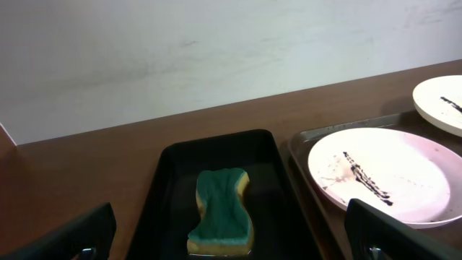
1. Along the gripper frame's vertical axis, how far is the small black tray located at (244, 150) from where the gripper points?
down: 0.140 meters
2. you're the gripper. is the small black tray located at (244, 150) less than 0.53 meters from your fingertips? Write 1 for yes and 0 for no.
1
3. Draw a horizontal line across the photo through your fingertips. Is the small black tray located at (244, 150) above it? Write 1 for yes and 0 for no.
1
